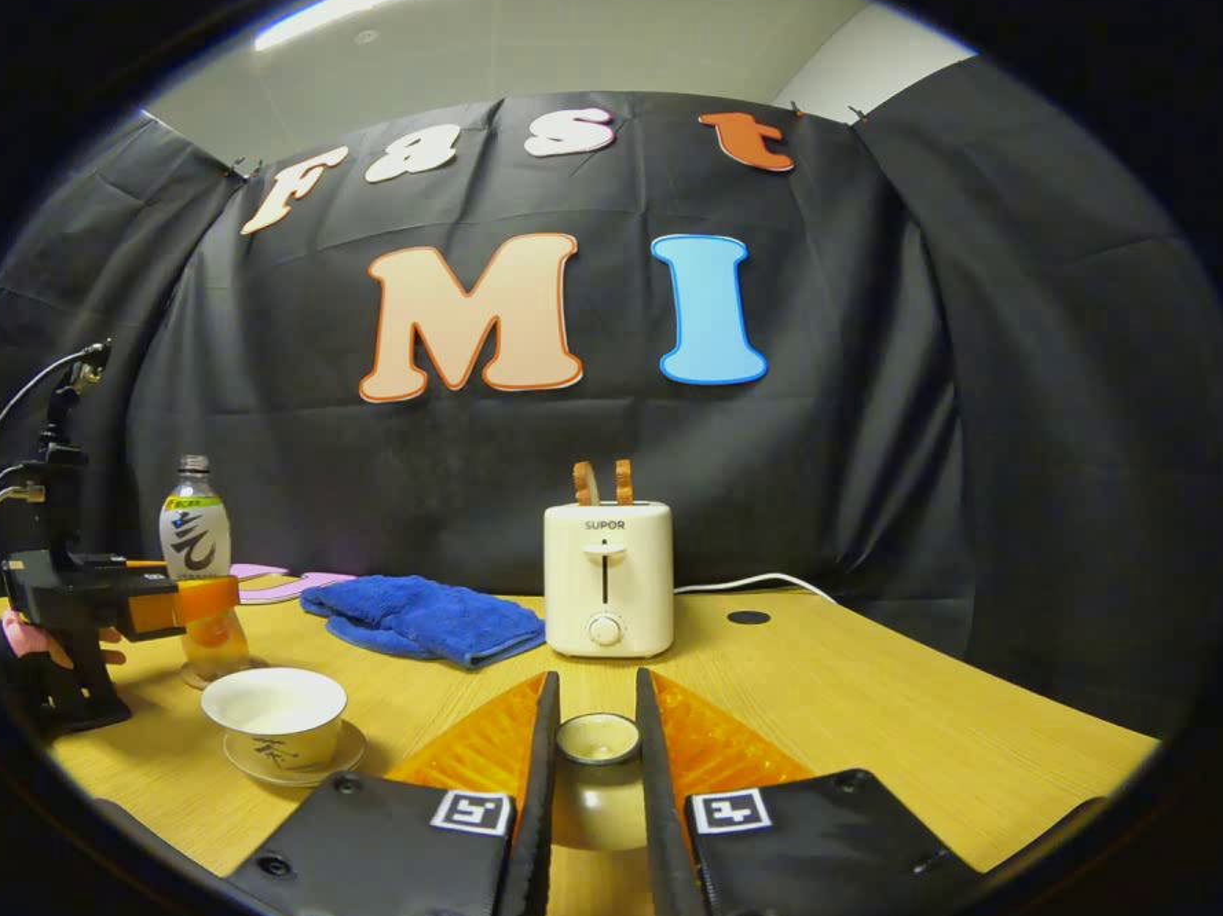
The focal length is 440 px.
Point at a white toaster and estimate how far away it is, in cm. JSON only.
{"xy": [610, 541], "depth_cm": 42.0}
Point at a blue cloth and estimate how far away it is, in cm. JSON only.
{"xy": [409, 616], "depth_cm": 47.2}
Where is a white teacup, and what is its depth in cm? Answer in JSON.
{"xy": [274, 706], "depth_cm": 17.6}
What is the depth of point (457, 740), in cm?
9.4
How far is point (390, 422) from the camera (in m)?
0.712
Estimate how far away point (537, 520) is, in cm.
73.4
